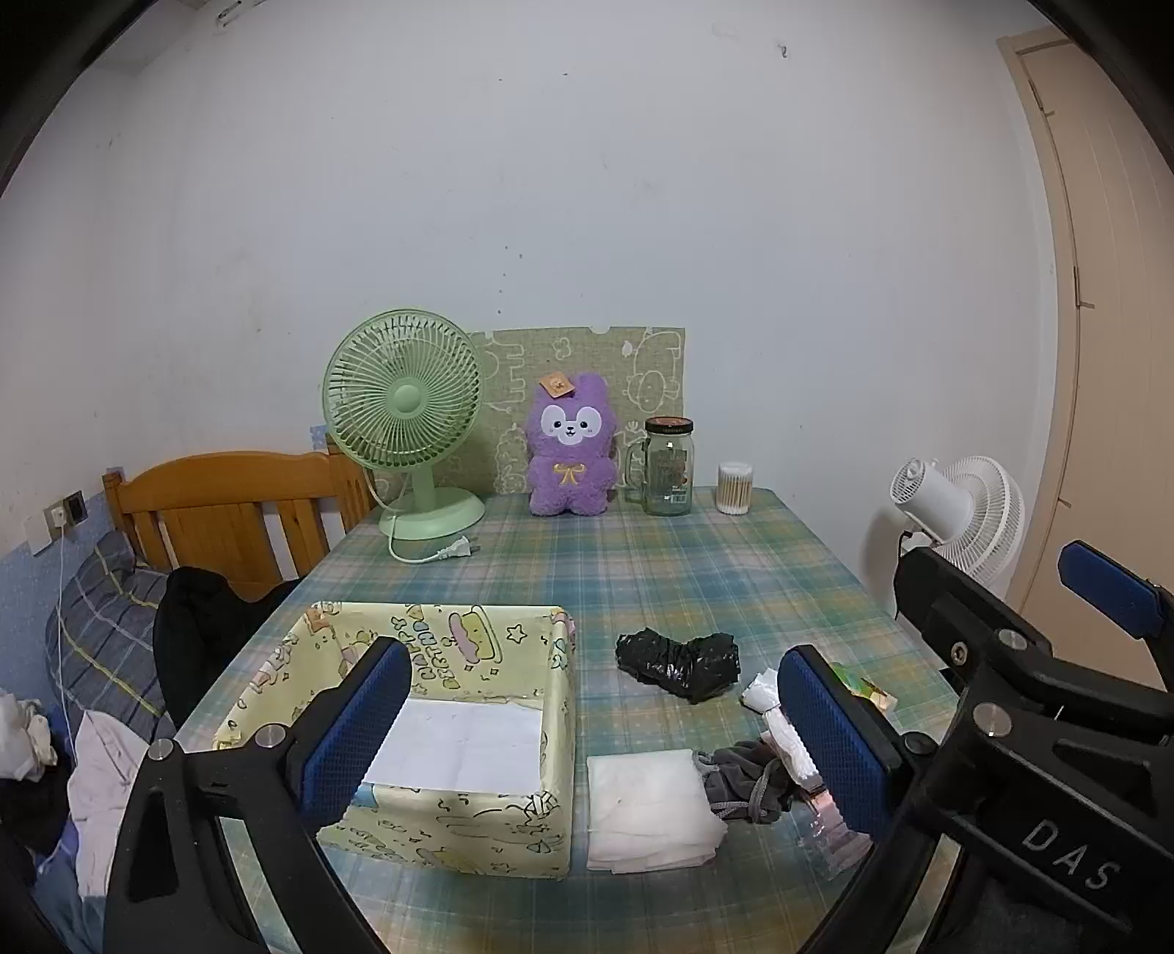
the purple plush bunny span across (cm): 13
the grey drawstring pouch or the purple plush bunny farther away: purple plush bunny
camera-to-green fan distance (cm): 52
camera-to-crumpled black bag distance (cm): 34
farther one between the folded white cloth and the cotton-swab tub: cotton-swab tub
